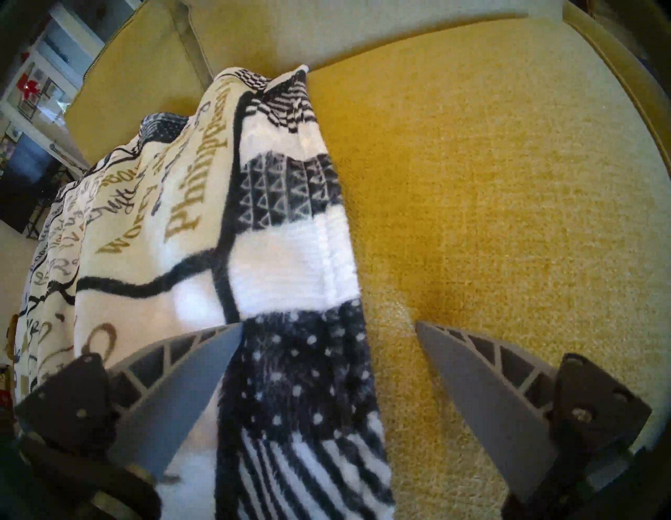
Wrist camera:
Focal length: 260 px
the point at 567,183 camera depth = 0.11 meters
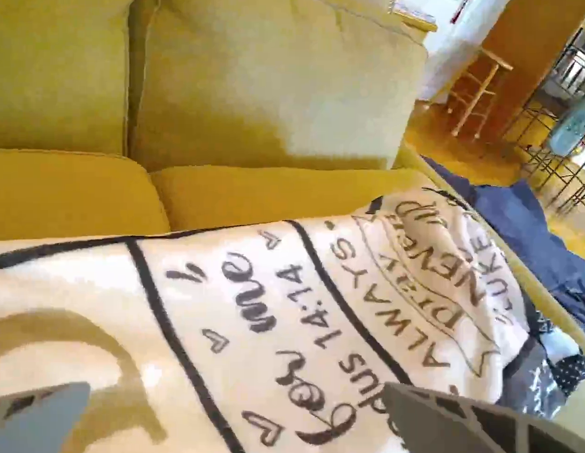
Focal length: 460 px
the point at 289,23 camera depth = 0.75 meters
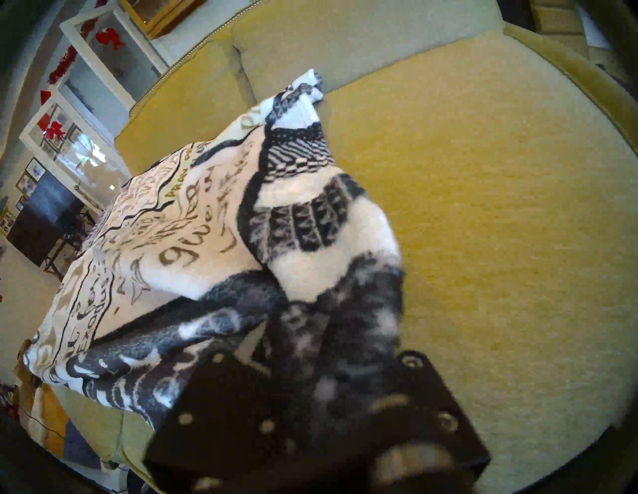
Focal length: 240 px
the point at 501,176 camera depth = 0.15 meters
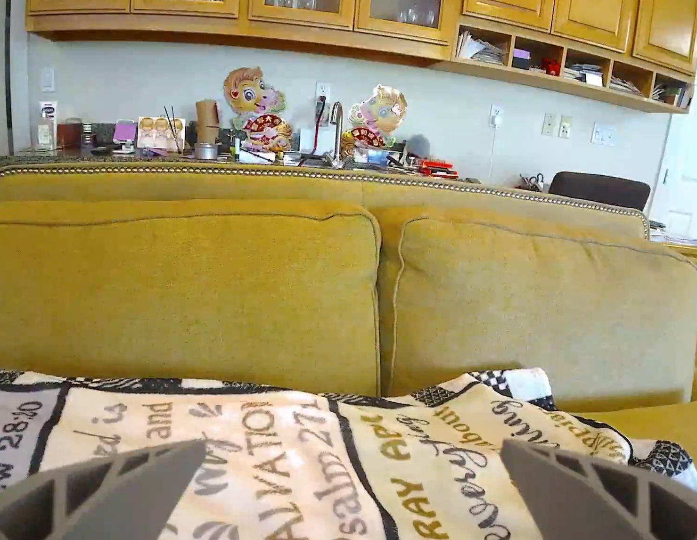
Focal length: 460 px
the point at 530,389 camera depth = 0.63 meters
